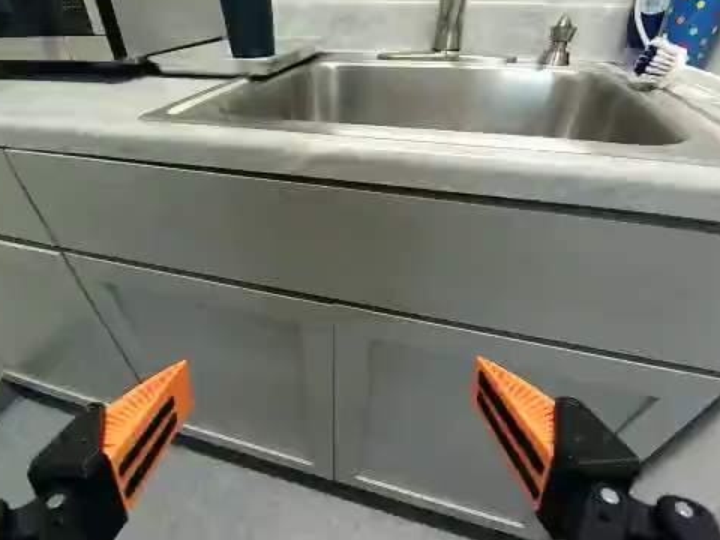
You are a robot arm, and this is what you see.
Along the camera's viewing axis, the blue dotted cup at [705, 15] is 22 inches out.
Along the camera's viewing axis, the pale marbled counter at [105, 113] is 17 inches out.
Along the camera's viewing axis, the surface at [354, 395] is 23 inches out.
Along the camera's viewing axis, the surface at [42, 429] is 36 inches out.
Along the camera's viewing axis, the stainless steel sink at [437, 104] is 29 inches out.
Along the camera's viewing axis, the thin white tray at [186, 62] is 24 inches out.
